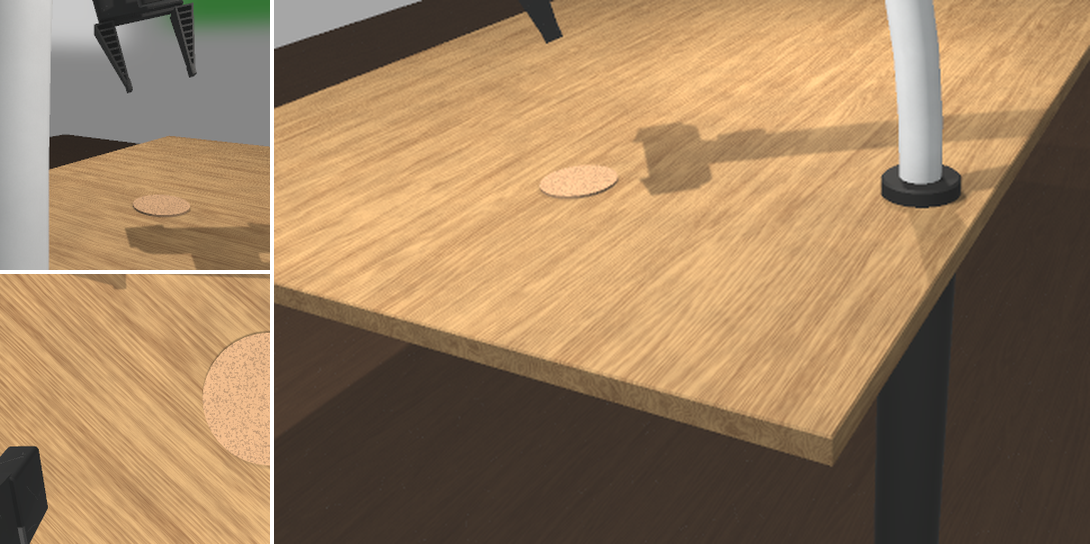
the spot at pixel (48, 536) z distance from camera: 398 mm
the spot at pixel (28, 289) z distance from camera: 384 mm
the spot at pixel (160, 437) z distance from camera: 351 mm
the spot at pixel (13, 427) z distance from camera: 401 mm
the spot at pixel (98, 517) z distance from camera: 378 mm
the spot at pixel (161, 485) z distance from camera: 354 mm
